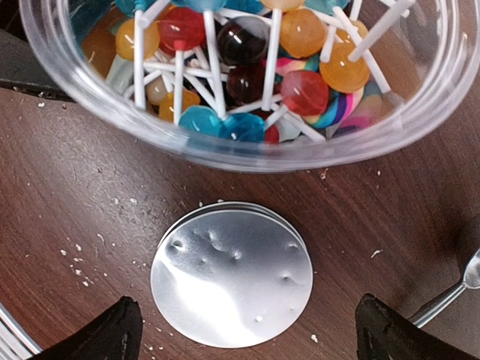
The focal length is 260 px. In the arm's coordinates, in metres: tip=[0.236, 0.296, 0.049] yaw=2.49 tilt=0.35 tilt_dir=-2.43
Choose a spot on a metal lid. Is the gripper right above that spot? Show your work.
Metal lid: at (232, 275)
Going straight down, the gripper lands at: (243, 284)
Error right in the image ≈ -0.005 m
Error up in the image ≈ 0.005 m
Image right, in the arm's axes = (cos(yaw), sin(yaw)) = (cos(2.49), sin(2.49)) = (-0.795, 0.606)
Image up, in the arm's axes = (-sin(yaw), cos(yaw)) = (-0.606, -0.795)
Move = error right · image right + error up · image up = -0.005 · (-0.795, 0.606) + 0.005 · (-0.606, -0.795) = (0.001, -0.007) m
New position = tip + move = (0.236, 0.296) + (0.001, -0.007) = (0.237, 0.289) m
Distance to move = √(0.001² + (-0.007)²) = 0.007 m
Lined up (within 0.02 m)? 0.007 < 0.02, so yes
